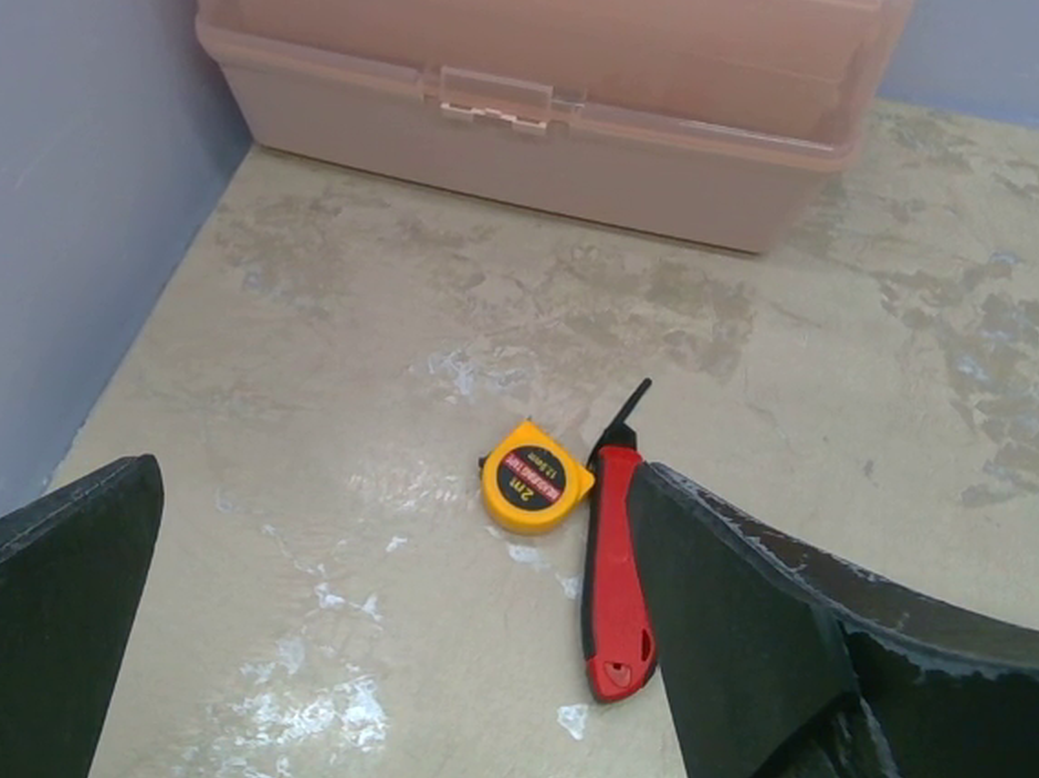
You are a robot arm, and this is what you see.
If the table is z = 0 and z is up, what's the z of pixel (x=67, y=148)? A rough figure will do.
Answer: Pixel (x=67, y=148) is 5 inches above the table.
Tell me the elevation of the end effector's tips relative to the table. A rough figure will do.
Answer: The fingertips are 12 inches off the table.
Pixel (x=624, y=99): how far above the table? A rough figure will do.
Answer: Pixel (x=624, y=99) is 5 inches above the table.
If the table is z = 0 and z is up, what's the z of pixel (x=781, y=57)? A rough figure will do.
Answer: Measured up from the table, pixel (x=781, y=57) is at 7 inches.
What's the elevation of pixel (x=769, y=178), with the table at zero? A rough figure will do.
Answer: Relative to the table, the height of pixel (x=769, y=178) is 4 inches.
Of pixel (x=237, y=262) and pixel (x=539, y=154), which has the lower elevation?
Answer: The one that's lower is pixel (x=237, y=262).
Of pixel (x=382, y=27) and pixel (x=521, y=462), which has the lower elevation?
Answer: Of pixel (x=382, y=27) and pixel (x=521, y=462), pixel (x=521, y=462) is lower.
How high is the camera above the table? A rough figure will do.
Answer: The lens's height over the table is 18 inches.
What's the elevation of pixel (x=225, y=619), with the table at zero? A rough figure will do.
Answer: Pixel (x=225, y=619) is 0 inches above the table.
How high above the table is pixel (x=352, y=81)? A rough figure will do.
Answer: Measured up from the table, pixel (x=352, y=81) is at 4 inches.
